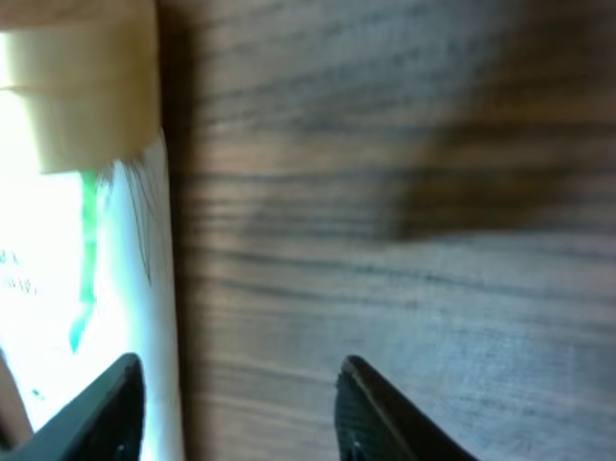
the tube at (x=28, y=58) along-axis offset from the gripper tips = 11 mm.
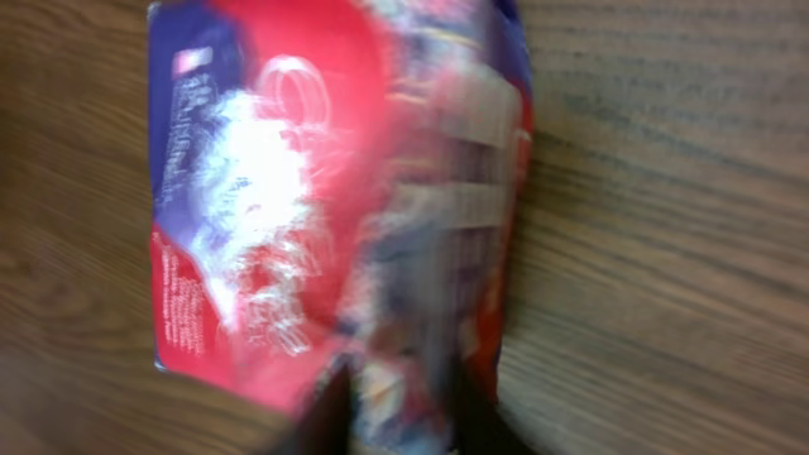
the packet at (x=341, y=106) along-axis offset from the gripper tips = 41 mm.
